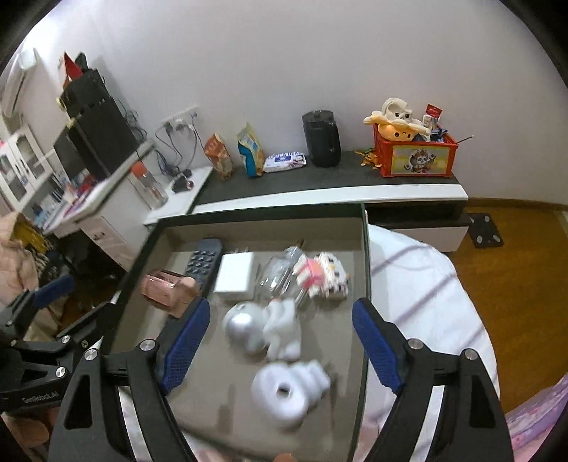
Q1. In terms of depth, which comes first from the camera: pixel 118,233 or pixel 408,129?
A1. pixel 408,129

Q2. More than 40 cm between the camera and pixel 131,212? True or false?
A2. true

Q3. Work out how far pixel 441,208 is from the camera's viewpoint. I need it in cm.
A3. 68.1 cm

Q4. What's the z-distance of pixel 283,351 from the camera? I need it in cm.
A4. 16.1 cm

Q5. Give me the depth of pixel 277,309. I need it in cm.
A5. 16.5 cm

